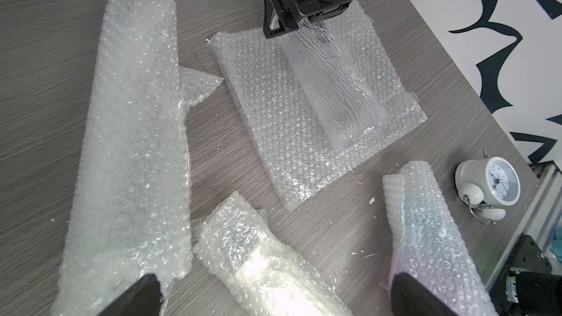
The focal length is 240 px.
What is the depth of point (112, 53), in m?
0.236
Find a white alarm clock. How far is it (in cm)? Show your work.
Pixel: (487, 180)
Edge pixels: (465, 203), (513, 167)
Size in the image = √((513 − 465)² + (203 − 167)²) = 60 px
Real size ≈ 10.3 cm
Depth = focal length × real size ÷ size in the image = 240 × 10.3 ÷ 60 = 41.2 cm
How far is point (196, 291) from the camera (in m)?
0.265
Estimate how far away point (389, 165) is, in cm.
39.2
